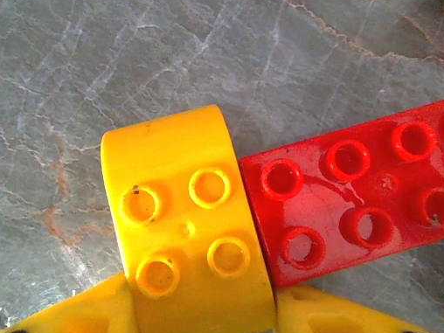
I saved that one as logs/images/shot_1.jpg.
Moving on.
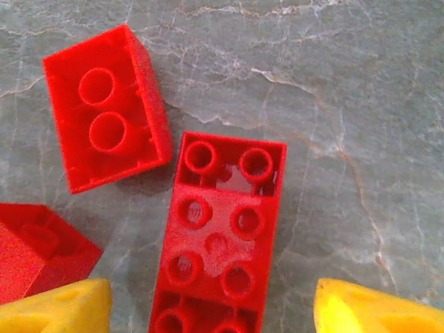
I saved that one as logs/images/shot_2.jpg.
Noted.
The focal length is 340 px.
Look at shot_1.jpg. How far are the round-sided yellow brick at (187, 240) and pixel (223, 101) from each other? 4.5 cm
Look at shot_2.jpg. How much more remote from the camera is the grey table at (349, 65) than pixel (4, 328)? 4.9 cm
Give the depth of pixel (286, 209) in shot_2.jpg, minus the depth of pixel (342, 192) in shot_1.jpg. 3.3 cm
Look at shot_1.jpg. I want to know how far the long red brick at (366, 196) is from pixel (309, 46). 5.1 cm
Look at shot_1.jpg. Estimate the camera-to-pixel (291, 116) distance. 10.3 cm
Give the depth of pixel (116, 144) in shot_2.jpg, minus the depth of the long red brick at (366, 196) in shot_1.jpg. 3.1 cm
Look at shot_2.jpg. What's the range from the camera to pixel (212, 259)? 9.6 cm
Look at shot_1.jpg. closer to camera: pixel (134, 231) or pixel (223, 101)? pixel (134, 231)
